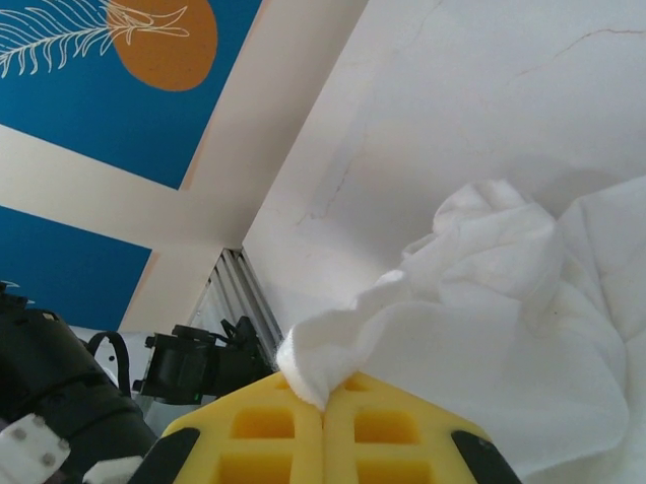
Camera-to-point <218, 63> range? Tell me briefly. I'd say 0.639 m.
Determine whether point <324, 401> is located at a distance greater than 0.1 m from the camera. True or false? false
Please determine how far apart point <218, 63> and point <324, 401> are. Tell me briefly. approx 0.671 m
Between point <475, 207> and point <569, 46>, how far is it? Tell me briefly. Best guess: 0.172 m.
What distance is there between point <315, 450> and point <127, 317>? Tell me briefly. 0.801 m or so.
